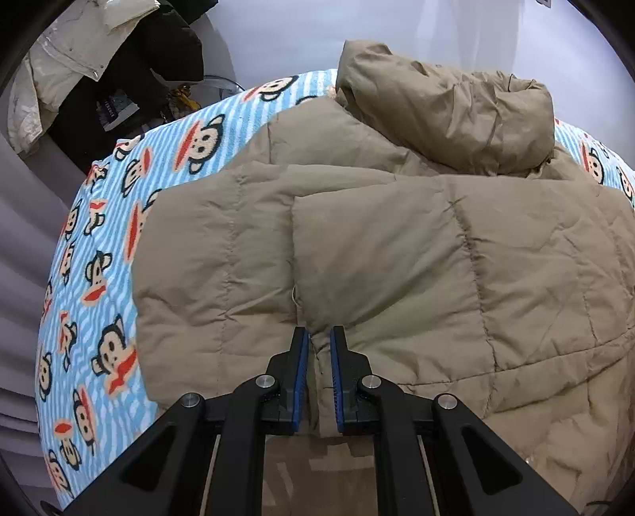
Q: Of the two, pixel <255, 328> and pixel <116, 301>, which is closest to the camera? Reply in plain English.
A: Pixel <255, 328> is nearer.
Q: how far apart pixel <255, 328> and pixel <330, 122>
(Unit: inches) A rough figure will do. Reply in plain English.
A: 6 inches
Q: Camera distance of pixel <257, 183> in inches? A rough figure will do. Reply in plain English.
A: The depth is 6 inches.
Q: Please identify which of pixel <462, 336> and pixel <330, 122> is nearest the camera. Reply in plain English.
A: Pixel <462, 336> is in front.
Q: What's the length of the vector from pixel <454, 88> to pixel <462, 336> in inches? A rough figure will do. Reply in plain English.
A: Close to 7 inches.
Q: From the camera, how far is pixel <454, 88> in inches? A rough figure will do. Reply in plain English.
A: It's about 5 inches away.
